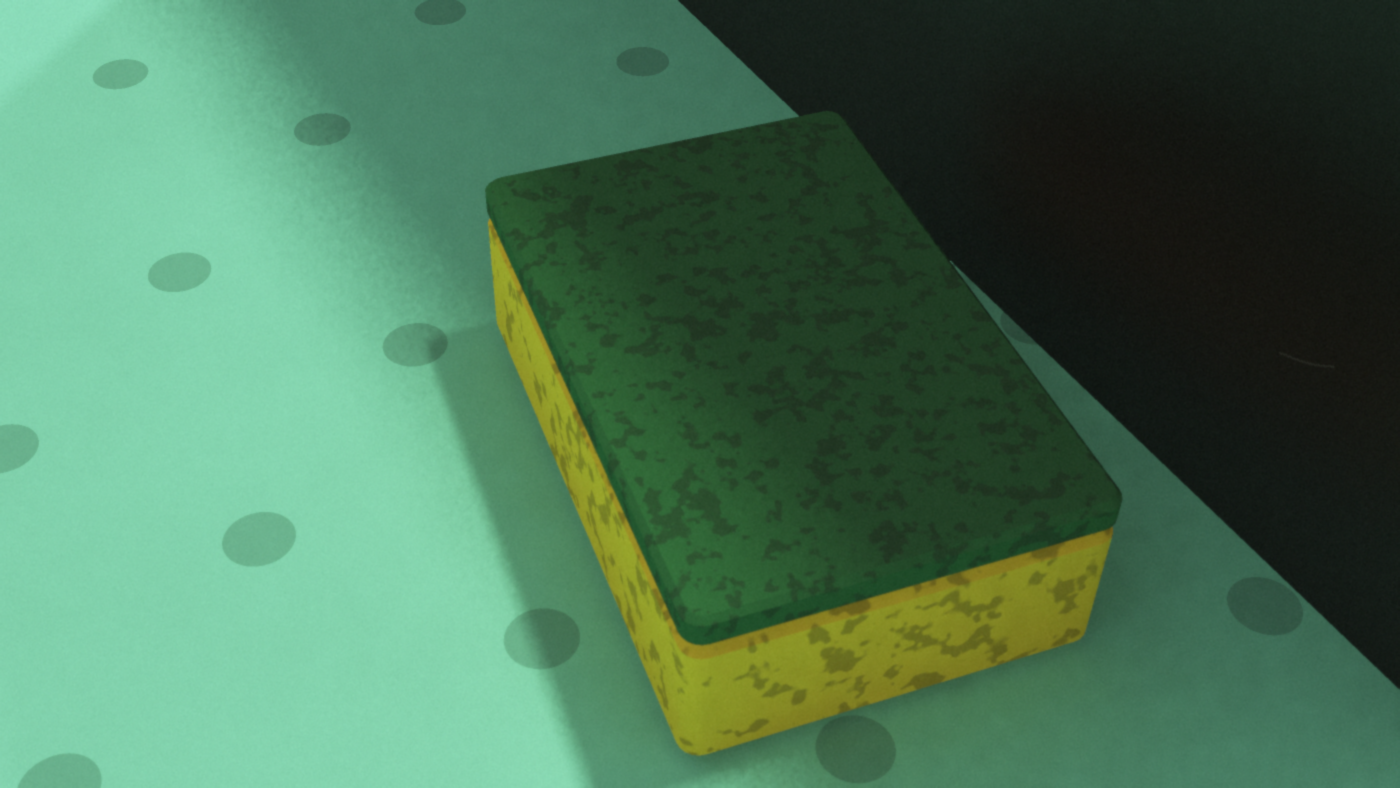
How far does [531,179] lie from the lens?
0.939 feet

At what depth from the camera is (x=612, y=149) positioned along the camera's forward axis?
347 mm

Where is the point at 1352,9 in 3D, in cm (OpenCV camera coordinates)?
(8.4, -4.9, 21.7)

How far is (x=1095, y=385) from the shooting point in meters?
0.295

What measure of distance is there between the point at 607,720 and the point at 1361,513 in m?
0.114

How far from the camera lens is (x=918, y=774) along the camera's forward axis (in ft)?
0.790

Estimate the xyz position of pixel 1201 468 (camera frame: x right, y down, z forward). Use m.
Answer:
(0.082, 0.012, 0.277)

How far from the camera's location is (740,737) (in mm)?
240

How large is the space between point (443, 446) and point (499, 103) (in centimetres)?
10.1

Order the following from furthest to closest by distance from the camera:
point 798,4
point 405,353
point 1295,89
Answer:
1. point 798,4
2. point 405,353
3. point 1295,89

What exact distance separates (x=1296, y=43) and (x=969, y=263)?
0.321 ft

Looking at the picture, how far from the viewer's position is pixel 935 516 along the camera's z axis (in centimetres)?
23.3

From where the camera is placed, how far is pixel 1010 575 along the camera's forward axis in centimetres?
23.7

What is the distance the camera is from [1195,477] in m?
0.279

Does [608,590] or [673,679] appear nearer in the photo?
[673,679]

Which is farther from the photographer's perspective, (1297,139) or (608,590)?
(608,590)
